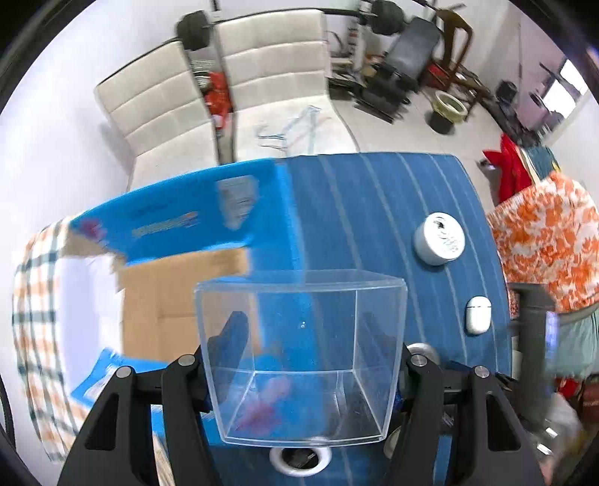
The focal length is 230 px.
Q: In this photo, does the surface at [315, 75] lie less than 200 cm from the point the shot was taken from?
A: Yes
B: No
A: A
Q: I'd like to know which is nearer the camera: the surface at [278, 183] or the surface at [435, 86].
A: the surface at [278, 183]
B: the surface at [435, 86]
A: A
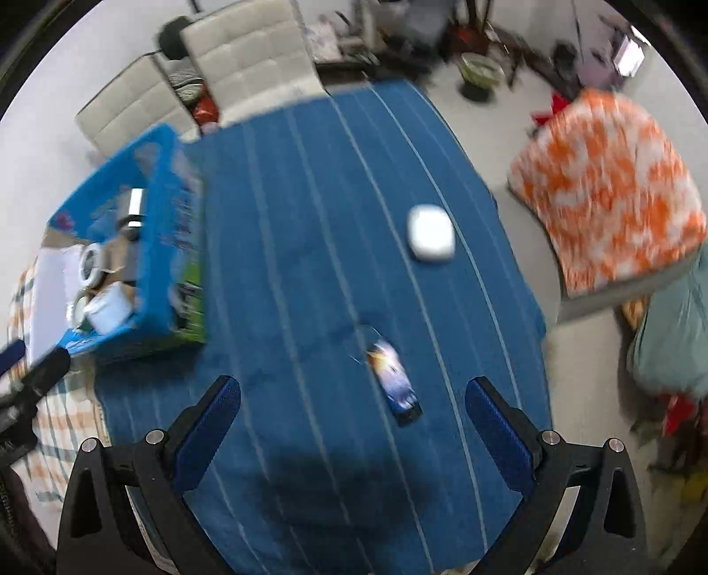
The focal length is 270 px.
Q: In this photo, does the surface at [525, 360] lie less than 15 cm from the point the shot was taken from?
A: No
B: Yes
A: A
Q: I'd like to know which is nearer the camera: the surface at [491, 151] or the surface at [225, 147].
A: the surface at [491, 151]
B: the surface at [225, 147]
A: B
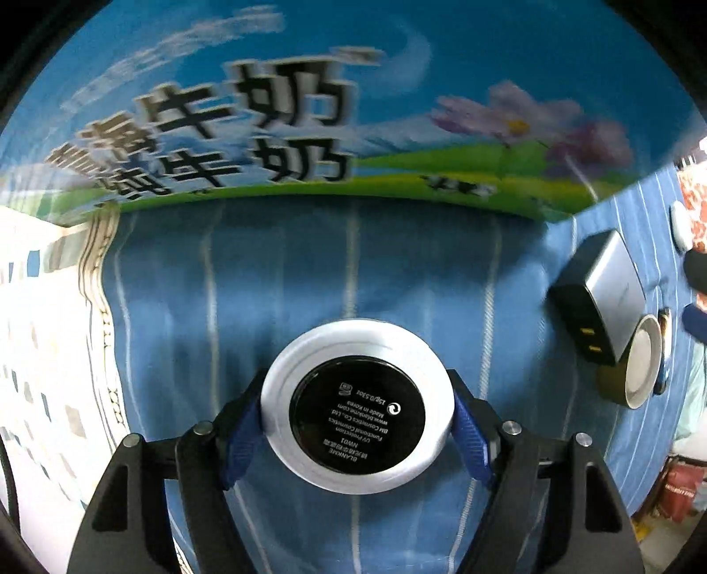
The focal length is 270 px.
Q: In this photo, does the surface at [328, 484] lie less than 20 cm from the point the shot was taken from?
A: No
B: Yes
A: B
